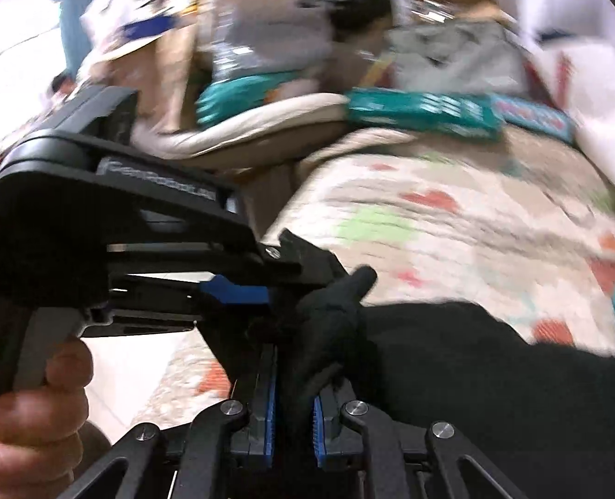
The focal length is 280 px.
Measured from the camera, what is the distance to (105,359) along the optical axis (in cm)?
59.0

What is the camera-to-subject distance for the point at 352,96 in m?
0.566

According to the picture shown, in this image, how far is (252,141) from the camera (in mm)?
566

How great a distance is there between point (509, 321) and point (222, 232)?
27.4 cm

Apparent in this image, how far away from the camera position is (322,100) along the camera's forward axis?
1.756 feet

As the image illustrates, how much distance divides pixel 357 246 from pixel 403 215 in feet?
0.291

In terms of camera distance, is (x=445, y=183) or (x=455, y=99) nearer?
(x=445, y=183)

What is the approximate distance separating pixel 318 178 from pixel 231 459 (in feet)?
1.523

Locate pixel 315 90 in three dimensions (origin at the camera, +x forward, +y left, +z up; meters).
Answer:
(0.713, -0.029, 0.451)

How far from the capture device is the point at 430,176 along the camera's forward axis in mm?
430

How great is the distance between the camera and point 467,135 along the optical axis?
1.490 feet

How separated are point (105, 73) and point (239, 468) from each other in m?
1.132

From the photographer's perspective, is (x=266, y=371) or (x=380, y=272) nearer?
(x=266, y=371)

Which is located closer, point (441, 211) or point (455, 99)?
point (441, 211)

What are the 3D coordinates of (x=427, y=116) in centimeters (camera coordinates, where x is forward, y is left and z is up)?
(47.4, -23.5, 26.1)

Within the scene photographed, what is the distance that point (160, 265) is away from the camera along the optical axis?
8.4 centimetres

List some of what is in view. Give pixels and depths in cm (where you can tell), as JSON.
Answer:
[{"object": "cluttered chair", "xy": [247, 99], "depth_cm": 58.6}, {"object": "pants", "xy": [478, 376]}]

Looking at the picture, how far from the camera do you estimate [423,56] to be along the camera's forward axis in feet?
2.019
